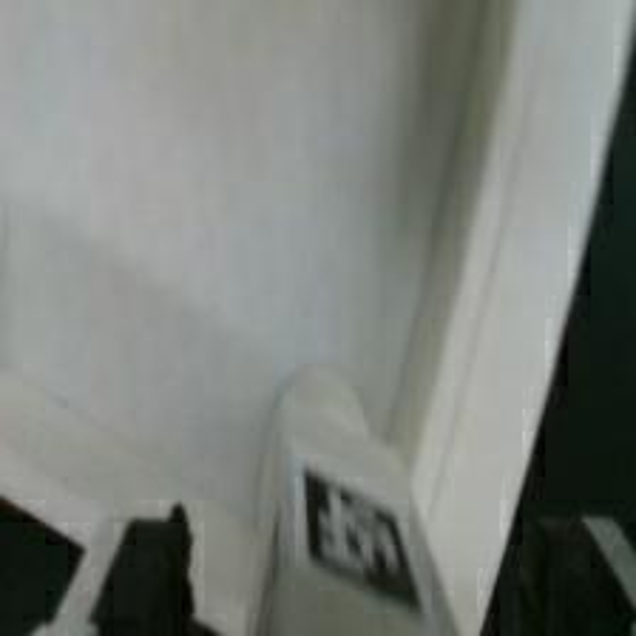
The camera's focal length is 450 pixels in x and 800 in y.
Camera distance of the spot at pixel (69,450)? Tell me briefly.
124mm or so.
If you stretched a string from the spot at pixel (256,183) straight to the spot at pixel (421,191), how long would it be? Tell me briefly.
It comes to 49mm.
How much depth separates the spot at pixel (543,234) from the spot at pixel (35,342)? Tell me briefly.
by 22mm
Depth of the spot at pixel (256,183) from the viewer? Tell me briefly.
It's 132mm away.
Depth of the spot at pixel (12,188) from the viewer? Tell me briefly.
It's roughly 129mm from the lens.
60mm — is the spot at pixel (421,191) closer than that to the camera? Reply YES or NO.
NO
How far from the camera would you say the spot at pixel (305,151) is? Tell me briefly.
It's 132mm away.
